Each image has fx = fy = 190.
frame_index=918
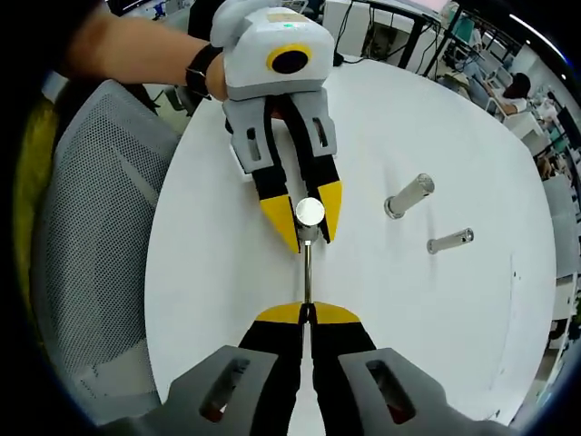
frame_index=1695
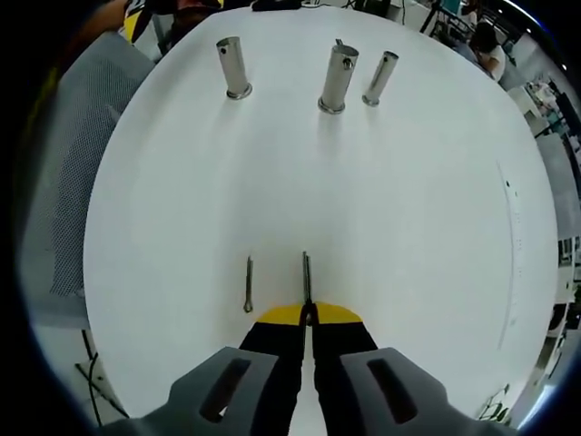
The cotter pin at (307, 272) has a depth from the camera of 5 in.
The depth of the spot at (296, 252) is 5 in.
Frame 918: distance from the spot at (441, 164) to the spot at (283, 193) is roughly 10 in
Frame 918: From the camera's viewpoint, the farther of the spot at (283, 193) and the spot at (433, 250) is the spot at (433, 250).
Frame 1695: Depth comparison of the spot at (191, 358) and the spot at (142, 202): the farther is the spot at (142, 202).
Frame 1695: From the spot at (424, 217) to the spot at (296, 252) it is 4 in.
